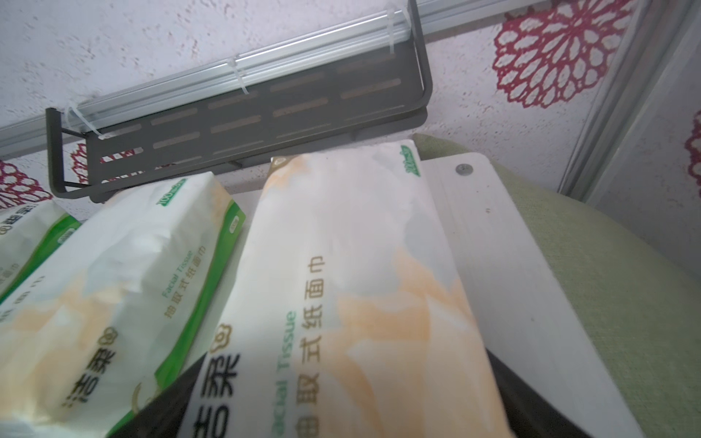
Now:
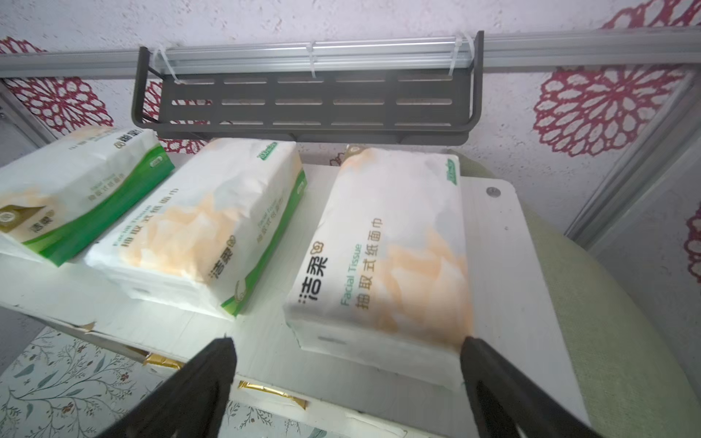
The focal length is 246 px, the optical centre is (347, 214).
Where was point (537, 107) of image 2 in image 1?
[495, 65]
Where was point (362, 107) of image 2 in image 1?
[305, 112]
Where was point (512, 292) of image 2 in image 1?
[513, 297]
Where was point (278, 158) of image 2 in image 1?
[186, 198]
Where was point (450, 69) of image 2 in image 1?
[391, 46]
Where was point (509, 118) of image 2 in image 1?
[469, 84]
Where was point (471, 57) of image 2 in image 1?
[409, 27]
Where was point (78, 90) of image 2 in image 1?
[3, 173]
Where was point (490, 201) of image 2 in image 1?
[463, 182]
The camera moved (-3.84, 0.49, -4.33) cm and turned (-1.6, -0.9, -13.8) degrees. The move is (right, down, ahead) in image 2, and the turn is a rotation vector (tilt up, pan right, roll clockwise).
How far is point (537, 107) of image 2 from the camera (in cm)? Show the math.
Match in image 1: (495, 65)
Lens distortion: small, but non-square pixels can throw off triangulation
Depth by eye: about 38.7 cm
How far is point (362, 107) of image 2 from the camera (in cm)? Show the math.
Match in image 1: (305, 112)
Lens distortion: small, but non-square pixels can throw off triangulation
Depth by eye: about 34.9 cm
